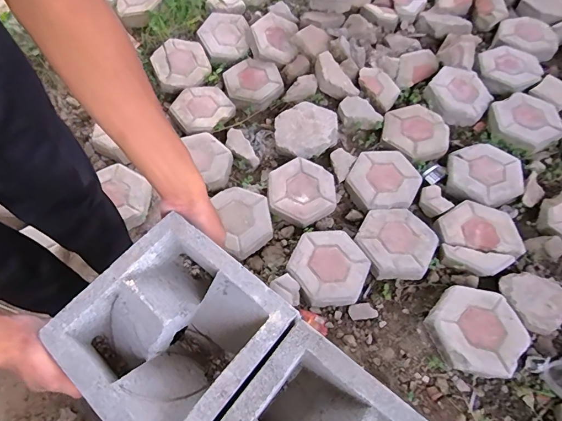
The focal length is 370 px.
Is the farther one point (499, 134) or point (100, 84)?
point (499, 134)

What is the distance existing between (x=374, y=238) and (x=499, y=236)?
1.108ft

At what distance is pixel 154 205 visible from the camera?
1104mm

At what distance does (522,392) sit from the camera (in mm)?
938

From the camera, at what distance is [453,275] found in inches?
41.64

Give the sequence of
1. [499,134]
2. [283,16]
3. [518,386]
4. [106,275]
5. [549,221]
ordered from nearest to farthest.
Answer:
1. [106,275]
2. [518,386]
3. [549,221]
4. [499,134]
5. [283,16]

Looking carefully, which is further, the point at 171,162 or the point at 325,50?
the point at 325,50

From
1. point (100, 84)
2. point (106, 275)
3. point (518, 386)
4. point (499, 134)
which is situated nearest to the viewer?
point (100, 84)

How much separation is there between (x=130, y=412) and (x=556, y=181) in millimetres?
1374

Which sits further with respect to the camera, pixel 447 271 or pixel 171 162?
pixel 447 271

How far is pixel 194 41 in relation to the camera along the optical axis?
4.457 feet

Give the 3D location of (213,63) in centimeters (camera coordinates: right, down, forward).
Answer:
(-25.6, -55.1, 137.5)

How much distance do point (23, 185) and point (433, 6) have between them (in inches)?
63.04

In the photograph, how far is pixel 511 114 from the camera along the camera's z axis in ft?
4.283

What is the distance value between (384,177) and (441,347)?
0.488 metres

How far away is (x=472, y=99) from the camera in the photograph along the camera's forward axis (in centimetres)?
133.5

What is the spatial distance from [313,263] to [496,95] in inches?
36.93

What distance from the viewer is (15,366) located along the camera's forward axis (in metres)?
0.359

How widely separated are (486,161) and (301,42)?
0.742 meters

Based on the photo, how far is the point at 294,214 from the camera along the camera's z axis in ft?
3.634

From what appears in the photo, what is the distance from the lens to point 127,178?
1078mm

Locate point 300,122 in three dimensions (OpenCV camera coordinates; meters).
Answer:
(0.061, -0.296, 1.254)

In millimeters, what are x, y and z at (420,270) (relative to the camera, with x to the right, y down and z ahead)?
(366, 160, 1022)
